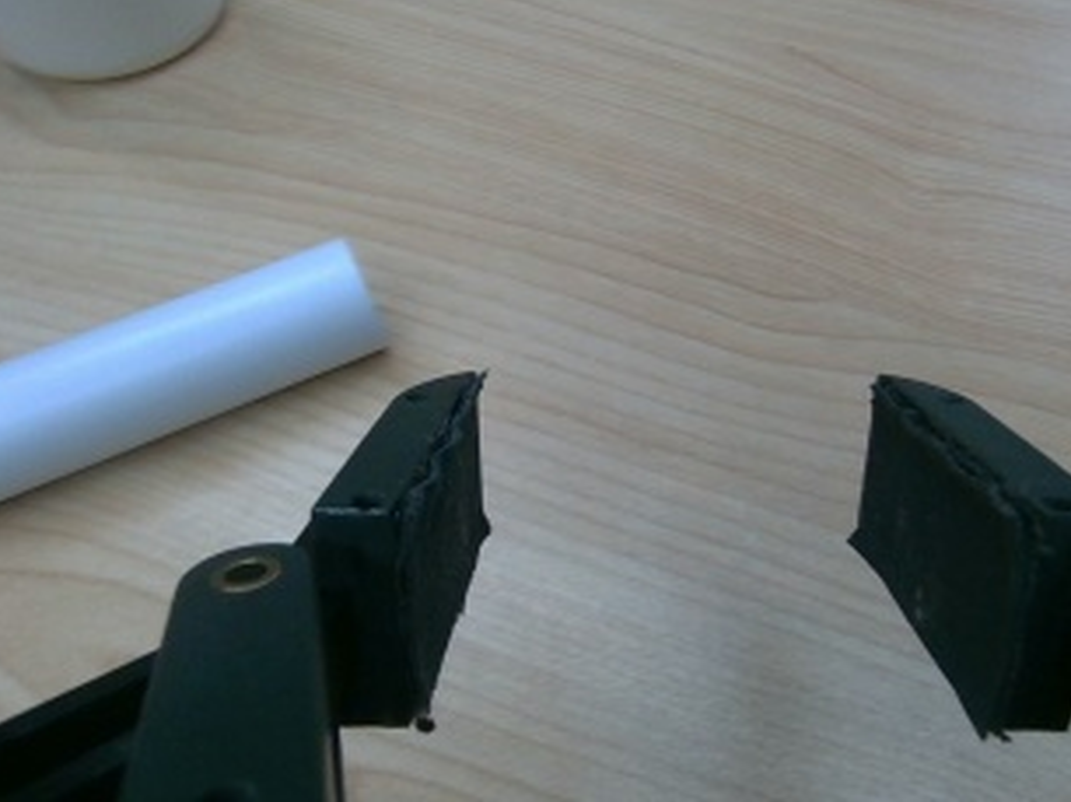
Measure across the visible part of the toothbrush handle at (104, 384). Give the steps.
True span: about 2.5 cm
Edges: (84, 333), (129, 446)
Span in the image = sqrt((129 - 84)^2 + (446 - 333)^2) = 122 px
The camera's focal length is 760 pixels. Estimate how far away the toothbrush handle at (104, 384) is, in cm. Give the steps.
Depth = focal length * true span / span in the image = 760 * 2.5 / 122 = 15.6 cm
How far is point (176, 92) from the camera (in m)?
0.23
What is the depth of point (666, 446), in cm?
16.1
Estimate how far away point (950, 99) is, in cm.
22.3
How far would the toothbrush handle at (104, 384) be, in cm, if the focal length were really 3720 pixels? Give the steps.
Depth = focal length * true span / span in the image = 3720 * 2.5 / 122 = 76.2 cm
